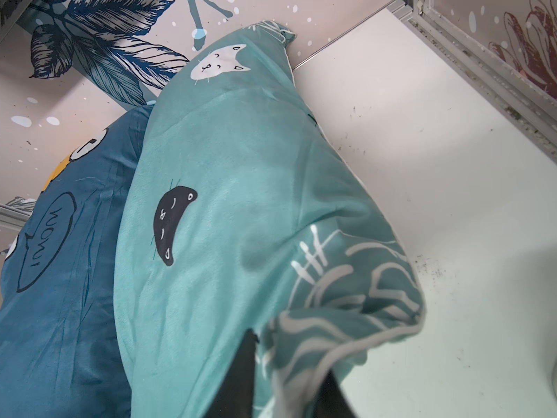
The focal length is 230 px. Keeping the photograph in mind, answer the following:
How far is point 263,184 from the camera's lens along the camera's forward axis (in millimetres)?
184

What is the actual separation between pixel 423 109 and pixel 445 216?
157 millimetres

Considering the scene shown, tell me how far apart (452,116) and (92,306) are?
1.813 ft

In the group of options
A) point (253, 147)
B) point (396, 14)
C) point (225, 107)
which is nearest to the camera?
point (253, 147)

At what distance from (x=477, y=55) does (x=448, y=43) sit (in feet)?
0.156

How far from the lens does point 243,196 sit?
0.187 metres

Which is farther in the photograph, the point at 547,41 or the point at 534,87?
the point at 534,87

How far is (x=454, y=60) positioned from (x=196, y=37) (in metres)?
0.471

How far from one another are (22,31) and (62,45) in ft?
0.181

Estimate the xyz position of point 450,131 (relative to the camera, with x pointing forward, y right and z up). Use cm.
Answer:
(30.4, 22.3, 9.4)

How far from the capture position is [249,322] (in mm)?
126

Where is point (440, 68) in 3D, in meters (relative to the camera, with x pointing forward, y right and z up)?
(0.348, 0.241, 0.195)

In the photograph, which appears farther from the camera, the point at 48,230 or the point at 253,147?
the point at 48,230

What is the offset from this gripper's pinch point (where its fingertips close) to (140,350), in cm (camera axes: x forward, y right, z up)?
(9.8, -11.5, -5.9)

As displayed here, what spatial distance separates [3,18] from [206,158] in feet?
1.116

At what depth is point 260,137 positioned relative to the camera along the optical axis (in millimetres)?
212

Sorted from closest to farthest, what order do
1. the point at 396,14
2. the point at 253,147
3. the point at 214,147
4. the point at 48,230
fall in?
the point at 253,147 → the point at 214,147 → the point at 48,230 → the point at 396,14

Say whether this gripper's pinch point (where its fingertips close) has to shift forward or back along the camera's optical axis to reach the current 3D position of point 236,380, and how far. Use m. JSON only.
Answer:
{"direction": "back", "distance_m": 0.028}

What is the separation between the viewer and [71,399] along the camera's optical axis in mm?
284

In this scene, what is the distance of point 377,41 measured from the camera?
0.433 metres

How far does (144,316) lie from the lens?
0.668 ft

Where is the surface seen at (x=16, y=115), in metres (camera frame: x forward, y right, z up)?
(0.517, -0.587, 0.196)

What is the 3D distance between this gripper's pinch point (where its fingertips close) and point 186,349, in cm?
10.1

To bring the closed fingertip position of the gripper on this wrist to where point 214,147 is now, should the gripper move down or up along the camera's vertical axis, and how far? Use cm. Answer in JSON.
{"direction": "up", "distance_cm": 10.7}

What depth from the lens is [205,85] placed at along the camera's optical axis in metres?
0.308

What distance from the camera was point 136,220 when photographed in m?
0.265
